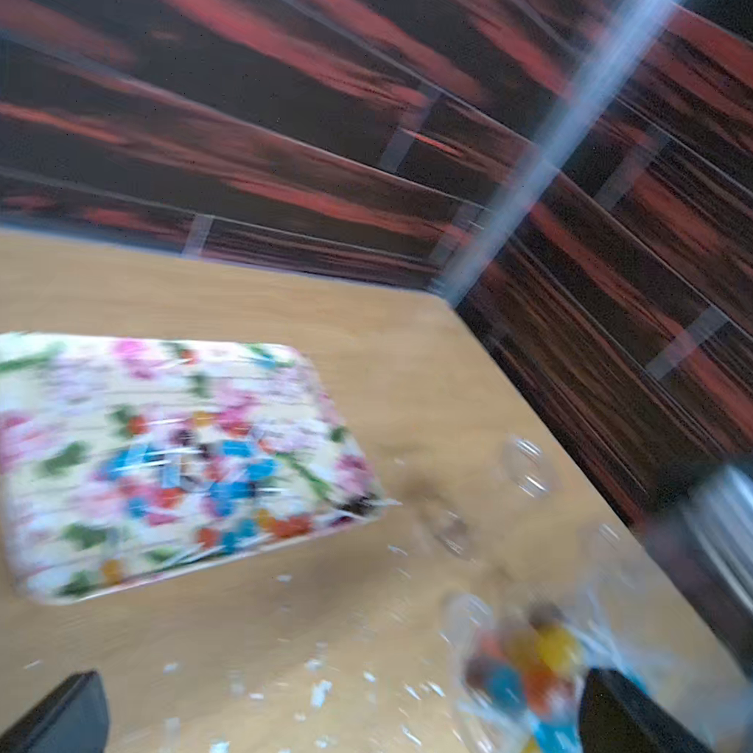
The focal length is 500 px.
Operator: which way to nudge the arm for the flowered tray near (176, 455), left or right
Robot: left
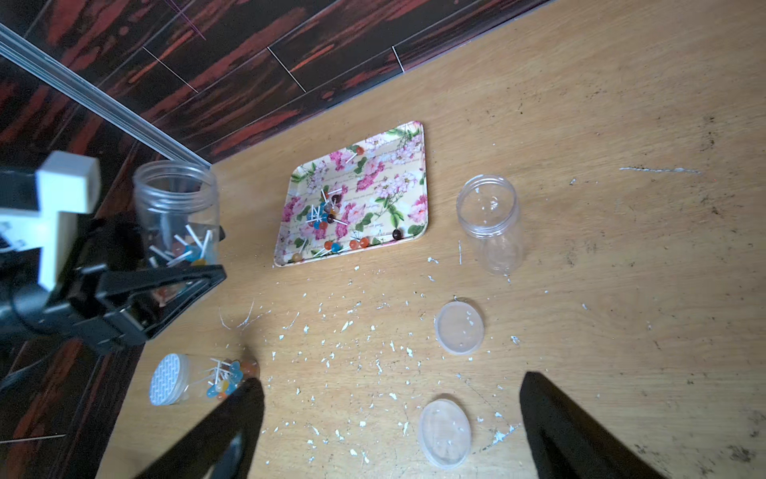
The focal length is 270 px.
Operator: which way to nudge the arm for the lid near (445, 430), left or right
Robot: right
